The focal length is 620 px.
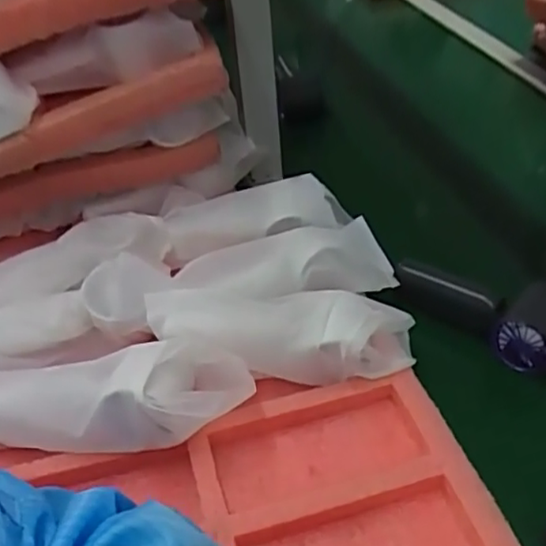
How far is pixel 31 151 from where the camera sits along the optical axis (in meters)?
0.527

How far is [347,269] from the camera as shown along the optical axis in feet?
1.692

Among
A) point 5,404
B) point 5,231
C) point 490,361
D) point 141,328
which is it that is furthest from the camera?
point 5,231

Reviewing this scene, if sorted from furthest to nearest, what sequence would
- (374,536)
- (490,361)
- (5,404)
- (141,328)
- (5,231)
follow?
(5,231)
(490,361)
(141,328)
(5,404)
(374,536)

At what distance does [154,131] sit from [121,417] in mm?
280

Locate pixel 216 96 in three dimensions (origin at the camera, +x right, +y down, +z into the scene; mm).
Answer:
(-50, -155, 572)

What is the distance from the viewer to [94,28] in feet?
1.720

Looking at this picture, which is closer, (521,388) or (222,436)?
(222,436)

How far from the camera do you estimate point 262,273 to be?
0.511m

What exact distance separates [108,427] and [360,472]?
0.171 m

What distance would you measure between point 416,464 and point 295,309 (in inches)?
5.60

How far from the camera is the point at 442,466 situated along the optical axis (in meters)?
0.394

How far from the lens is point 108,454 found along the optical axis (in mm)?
424

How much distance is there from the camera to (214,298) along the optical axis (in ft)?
1.562

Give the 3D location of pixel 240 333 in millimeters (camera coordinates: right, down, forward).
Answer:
(-24, 45, 458)

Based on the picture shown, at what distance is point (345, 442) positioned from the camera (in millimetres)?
441

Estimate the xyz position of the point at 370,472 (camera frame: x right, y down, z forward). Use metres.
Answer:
(0.065, 0.134, 0.407)

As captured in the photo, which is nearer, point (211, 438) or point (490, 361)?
point (211, 438)

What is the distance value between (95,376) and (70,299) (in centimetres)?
10.2

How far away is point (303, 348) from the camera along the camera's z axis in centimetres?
45.0

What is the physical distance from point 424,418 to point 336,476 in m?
0.076

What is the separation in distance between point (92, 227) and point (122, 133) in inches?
3.45

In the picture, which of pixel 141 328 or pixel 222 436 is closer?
pixel 222 436
